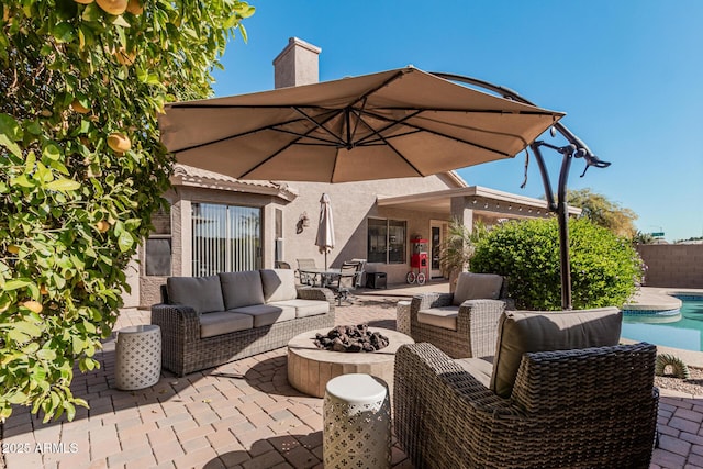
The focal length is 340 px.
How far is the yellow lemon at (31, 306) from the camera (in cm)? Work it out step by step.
Endpoints: (23, 303), (42, 311)
True size ≈ 6.8 cm
Size in the image = √((42 - 23)² + (311 - 303)²) = 21 px
Distance from the camera = focal length · true size / size in the image = 340 · 6.8 / 21 = 110.1 cm
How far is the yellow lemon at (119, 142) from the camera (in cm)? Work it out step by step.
Endpoints: (107, 143), (131, 143)
True size ≈ 10.0 cm
Size in the image = 131 - 107 = 24 px
Distance from the camera = focal length · true size / size in the image = 340 · 10.0 / 24 = 141.7 cm
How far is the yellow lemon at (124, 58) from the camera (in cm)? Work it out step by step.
Endpoints: (115, 55), (135, 55)
True size ≈ 7.8 cm
Size in the image = 135 - 115 = 20 px
Distance from the camera = focal length · true size / size in the image = 340 · 7.8 / 20 = 132.6 cm
